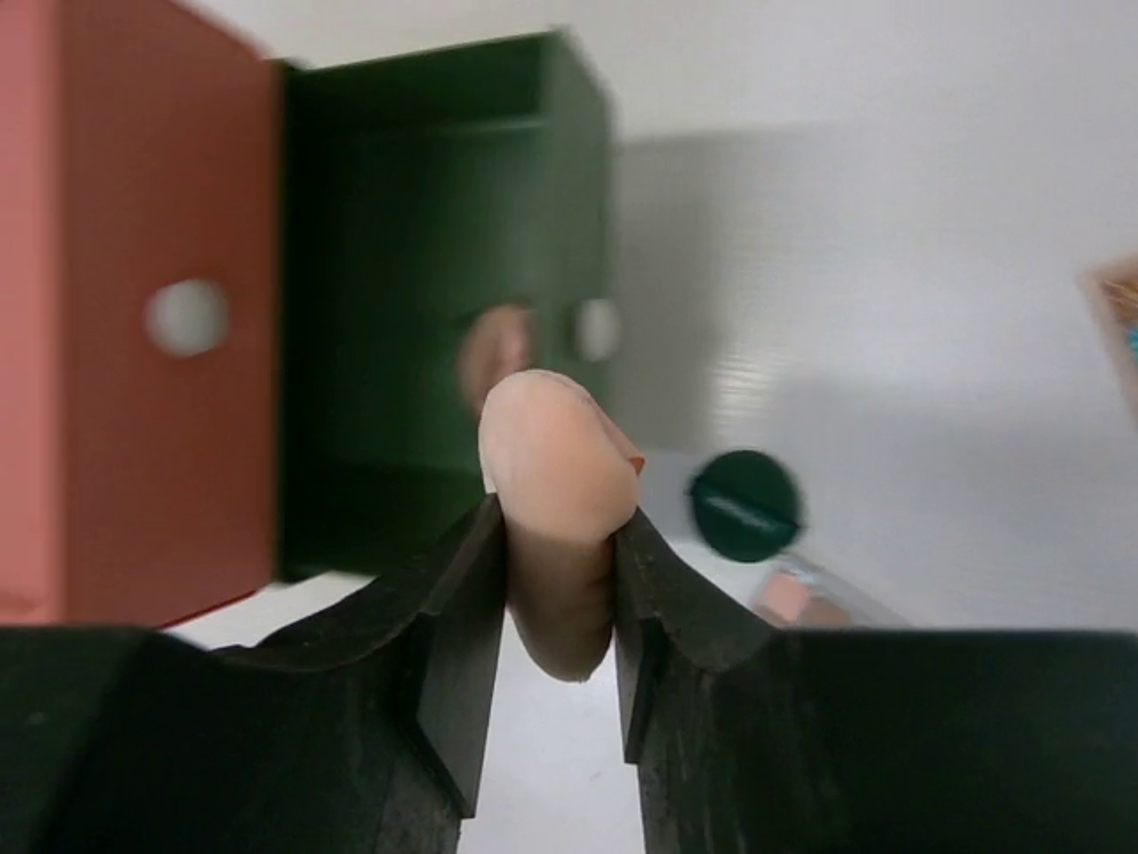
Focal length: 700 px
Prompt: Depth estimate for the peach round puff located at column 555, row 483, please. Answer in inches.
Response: about 5.2 in

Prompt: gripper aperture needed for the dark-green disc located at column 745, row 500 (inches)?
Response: about 2.0 in

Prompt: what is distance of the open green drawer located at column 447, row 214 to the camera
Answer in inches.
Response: about 11.5 in

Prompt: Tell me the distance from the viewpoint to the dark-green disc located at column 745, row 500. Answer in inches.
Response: about 12.7 in

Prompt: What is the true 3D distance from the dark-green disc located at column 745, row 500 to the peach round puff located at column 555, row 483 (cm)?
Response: about 20.8 cm

